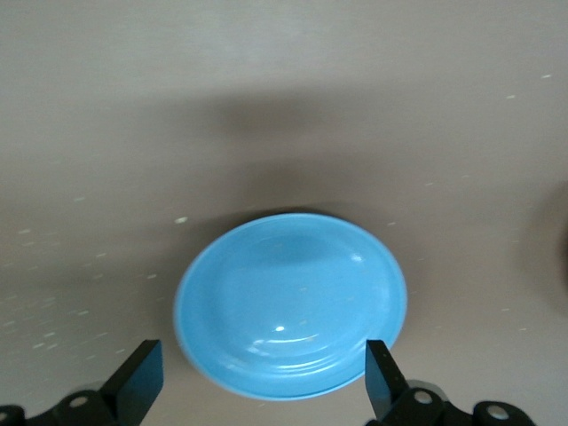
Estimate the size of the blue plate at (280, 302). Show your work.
Actual size ≈ 20.2 cm
Edges: (175, 306), (406, 306)
Size in pixels = 406 - 175 = 231 px
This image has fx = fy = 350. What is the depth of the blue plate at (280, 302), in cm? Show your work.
Distance = focal length * actual size / size in pixels = 350 * 20.2 / 231 = 30.6 cm
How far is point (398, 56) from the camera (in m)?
0.25
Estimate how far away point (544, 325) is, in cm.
36.6
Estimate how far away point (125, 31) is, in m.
0.23
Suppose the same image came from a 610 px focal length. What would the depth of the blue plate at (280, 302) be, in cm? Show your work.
Distance = focal length * actual size / size in pixels = 610 * 20.2 / 231 = 53.3 cm
